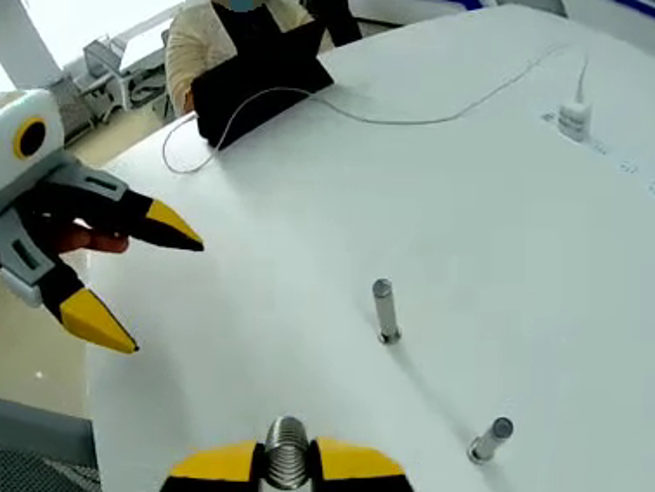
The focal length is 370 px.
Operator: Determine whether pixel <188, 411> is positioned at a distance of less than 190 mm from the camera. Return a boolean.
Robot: false
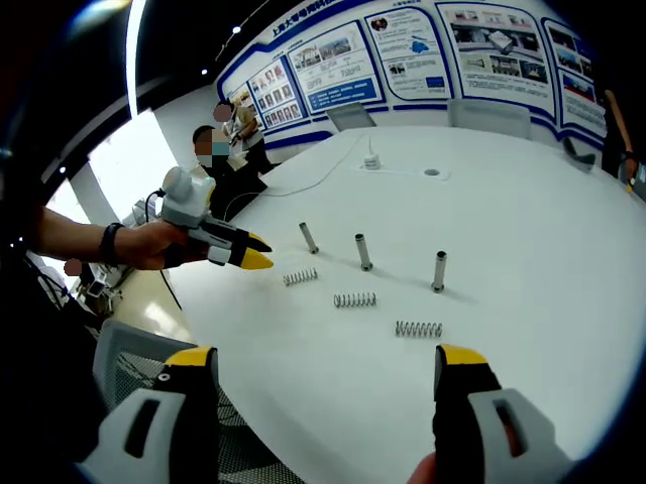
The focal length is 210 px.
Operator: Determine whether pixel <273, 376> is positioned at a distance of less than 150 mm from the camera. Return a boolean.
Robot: false
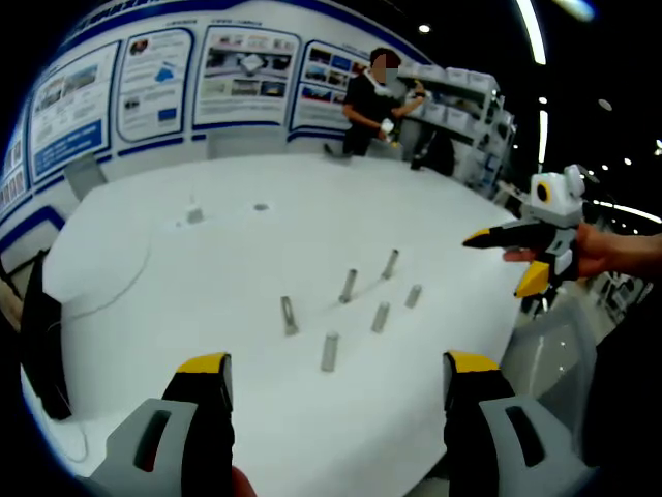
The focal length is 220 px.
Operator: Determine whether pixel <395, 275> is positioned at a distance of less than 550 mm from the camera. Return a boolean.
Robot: true
